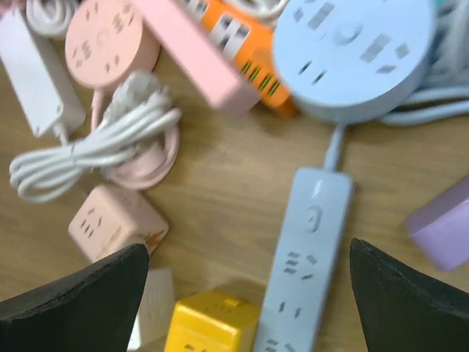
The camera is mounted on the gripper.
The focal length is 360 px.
To carry the yellow cube at pixel (x=209, y=346) over to the blue strip, should the arm head toward the left side of the frame?

no

If the wrist camera rolled 180 degrees about its lens axis, on which side of the blue strip would the yellow cube at pixel (x=209, y=346) appear, right or left?

right

Which of the yellow cube at pixel (x=209, y=346) or the blue strip has the larger y coordinate if y increases upward in the image?

the blue strip

